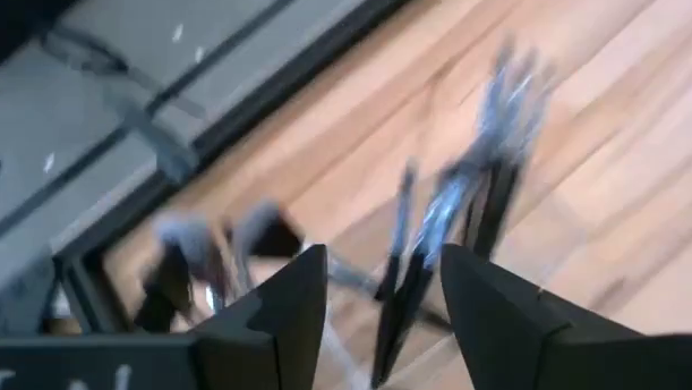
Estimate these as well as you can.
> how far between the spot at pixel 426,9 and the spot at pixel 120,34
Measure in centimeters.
Estimated: 176.4cm.
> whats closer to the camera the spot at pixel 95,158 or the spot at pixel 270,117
The spot at pixel 270,117, I think.
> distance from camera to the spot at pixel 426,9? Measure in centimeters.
Maybe 29.4cm.
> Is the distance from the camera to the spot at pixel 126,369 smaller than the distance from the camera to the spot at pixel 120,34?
yes
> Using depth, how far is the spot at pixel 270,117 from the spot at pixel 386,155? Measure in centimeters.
That's roughly 9.8cm.
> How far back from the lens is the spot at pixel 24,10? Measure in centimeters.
Approximately 166.9cm.
